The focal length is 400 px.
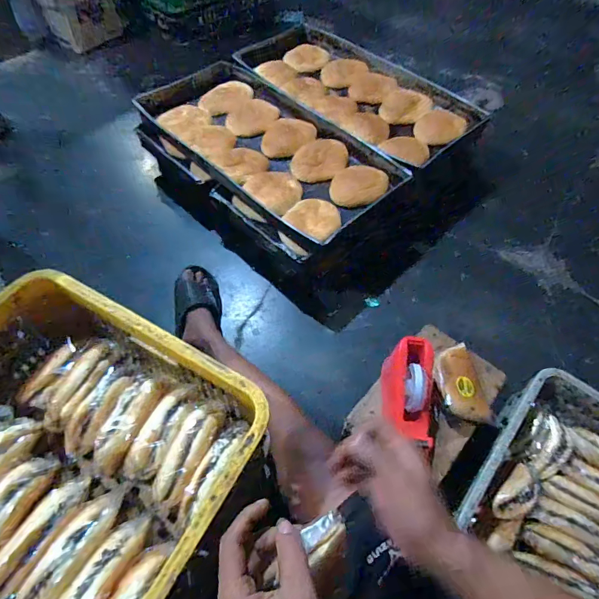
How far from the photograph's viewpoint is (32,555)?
45.5 cm

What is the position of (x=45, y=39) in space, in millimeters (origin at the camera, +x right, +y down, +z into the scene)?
(-1065, -1092, 1662)

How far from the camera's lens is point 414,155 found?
1.126 metres

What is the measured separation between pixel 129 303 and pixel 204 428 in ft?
2.981

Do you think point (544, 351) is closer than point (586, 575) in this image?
No

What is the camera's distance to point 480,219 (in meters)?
1.090

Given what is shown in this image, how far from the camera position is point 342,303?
3.255 feet

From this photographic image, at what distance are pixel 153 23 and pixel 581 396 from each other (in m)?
1.994

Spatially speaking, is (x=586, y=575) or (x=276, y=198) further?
(x=276, y=198)

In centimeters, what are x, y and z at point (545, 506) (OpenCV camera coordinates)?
(45.0, 37.8, 72.5)

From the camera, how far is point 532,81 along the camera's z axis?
1.400 metres

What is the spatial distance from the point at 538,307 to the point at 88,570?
1116mm

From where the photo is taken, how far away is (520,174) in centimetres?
117.7

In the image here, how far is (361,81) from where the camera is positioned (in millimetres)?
1308

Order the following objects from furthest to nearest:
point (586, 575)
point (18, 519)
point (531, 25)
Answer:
1. point (531, 25)
2. point (586, 575)
3. point (18, 519)

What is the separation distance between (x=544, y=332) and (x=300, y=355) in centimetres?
66.2

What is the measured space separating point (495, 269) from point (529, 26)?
101.2 centimetres

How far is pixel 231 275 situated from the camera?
1.106 meters

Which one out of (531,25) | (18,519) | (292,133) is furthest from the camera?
(531,25)

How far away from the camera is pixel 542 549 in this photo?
691mm

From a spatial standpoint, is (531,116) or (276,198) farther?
(531,116)

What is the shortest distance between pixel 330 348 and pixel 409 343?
295mm

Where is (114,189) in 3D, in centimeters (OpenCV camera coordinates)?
(-62.3, -37.0, 133.5)
